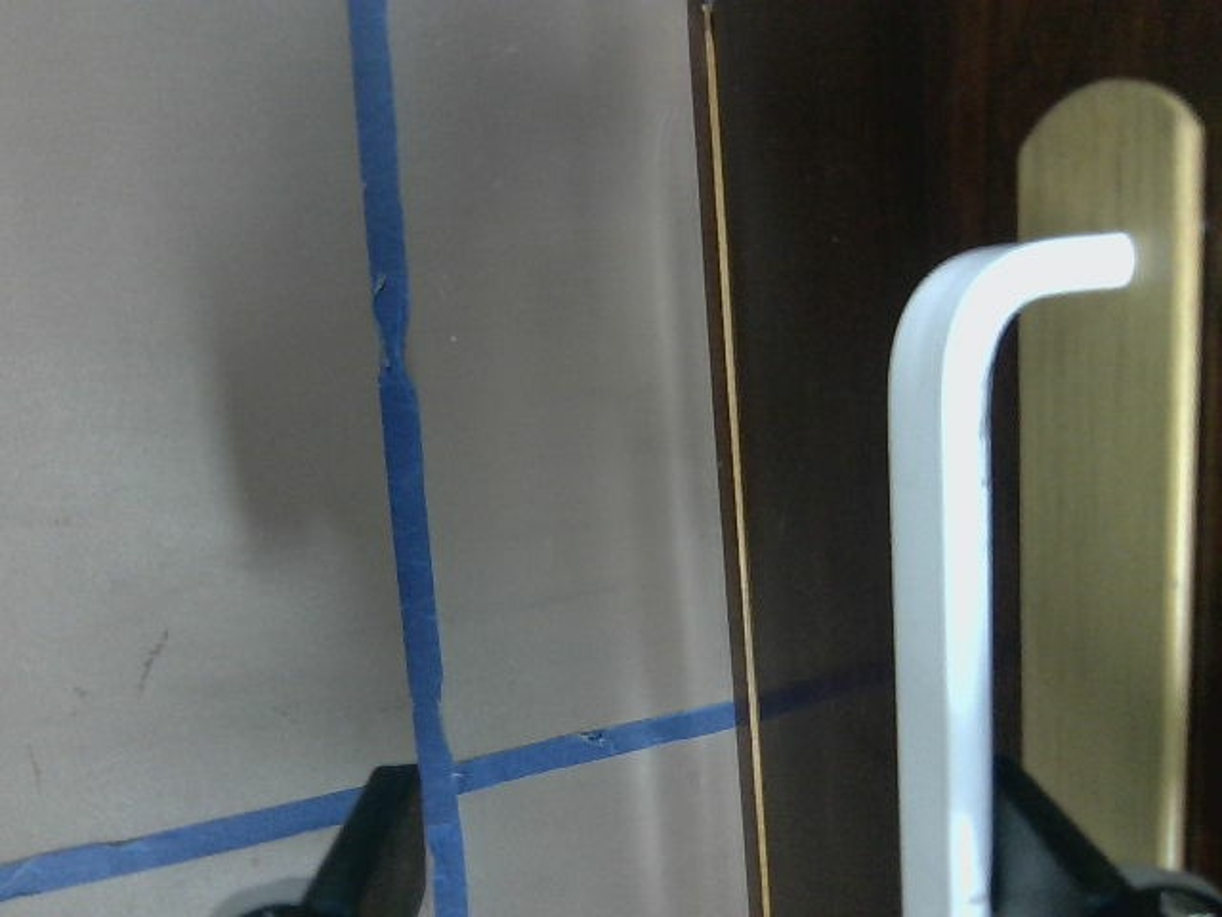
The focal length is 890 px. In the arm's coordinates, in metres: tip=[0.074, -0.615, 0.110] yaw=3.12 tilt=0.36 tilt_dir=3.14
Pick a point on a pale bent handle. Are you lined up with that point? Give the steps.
Pale bent handle: pixel (957, 316)
Where the gripper would land: (525, 614)
Gap right in the image ≈ 0.026 m
Gap up in the image ≈ 0.081 m
Image right, in the arm's axes = (cos(yaw), sin(yaw)) = (cos(3.12), sin(3.12)) = (-1.000, 0.022)
Image up, in the arm's axes = (-sin(yaw), cos(yaw)) = (-0.022, -1.000)
Move = gap right × image right + gap up × image up = 0.026 × (-1.000, 0.022) + 0.081 × (-0.022, -1.000) = (-0.028, -0.080) m
Goal = tip + move = (0.074, -0.615) + (-0.028, -0.080) = (0.046, -0.695) m
Distance to move = √((-0.028)² + (-0.080)²) = 0.085 m
Lined up (within 0.02 m)? 0.085 ≥ 0.02, so no
